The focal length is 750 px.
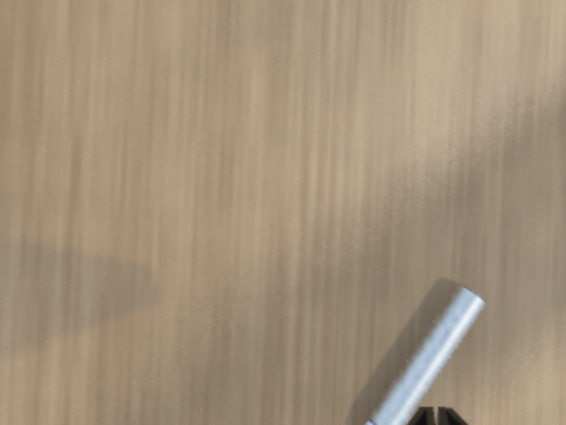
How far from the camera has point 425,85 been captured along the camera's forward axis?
9.08 inches

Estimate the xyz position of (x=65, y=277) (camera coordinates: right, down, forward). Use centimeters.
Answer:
(-6.2, 1.9, 22.5)

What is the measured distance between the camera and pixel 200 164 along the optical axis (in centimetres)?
22.7

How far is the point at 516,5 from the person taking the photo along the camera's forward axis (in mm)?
232

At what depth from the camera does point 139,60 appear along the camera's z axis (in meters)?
0.23

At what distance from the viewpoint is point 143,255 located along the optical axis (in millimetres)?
227

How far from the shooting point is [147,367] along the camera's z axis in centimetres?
22.7

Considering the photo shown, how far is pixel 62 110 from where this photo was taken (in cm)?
22.5

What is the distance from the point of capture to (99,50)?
0.23 metres

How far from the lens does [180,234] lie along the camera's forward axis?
22.7 centimetres
